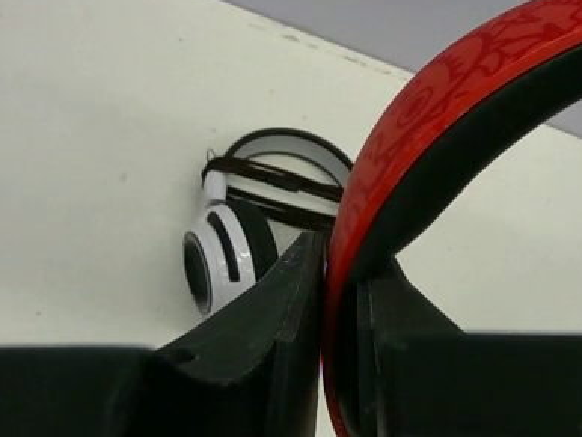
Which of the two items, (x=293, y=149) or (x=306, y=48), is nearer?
(x=293, y=149)

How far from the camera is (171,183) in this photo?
0.547 meters

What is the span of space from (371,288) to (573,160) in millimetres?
707

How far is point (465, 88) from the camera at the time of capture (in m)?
0.098

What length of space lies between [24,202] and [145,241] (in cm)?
9.9

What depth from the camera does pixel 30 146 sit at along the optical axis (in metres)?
0.524

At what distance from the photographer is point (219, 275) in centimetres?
44.0

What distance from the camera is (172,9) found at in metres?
0.623

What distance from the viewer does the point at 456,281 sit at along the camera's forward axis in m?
0.594

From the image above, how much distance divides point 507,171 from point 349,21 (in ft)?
0.833

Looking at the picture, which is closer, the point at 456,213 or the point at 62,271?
the point at 62,271

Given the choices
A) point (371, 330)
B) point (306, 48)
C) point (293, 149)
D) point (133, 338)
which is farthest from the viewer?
point (306, 48)

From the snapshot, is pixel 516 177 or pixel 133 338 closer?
pixel 133 338

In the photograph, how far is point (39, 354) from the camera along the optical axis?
37 mm

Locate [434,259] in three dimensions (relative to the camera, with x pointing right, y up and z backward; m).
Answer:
(0.148, -0.042, -0.596)

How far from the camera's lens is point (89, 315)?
486 mm

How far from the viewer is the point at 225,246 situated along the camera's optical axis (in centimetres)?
44.2

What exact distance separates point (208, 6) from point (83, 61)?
150 mm

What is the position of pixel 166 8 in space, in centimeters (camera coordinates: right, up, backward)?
(-12.9, 22.0, -62.1)

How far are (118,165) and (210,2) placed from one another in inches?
8.80

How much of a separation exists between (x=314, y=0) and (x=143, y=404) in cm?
63.8

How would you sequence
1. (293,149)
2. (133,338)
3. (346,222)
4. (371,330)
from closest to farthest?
(371,330)
(346,222)
(133,338)
(293,149)

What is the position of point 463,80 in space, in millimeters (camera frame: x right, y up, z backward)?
(30, 24, -100)
